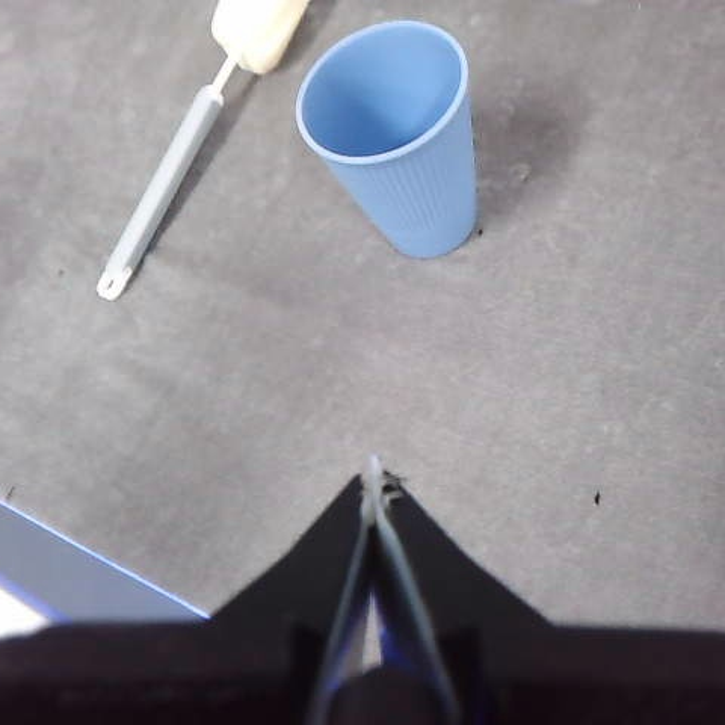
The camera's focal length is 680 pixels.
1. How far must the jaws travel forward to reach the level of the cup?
About 27.7 centimetres
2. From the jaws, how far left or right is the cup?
Right 0.6 centimetres
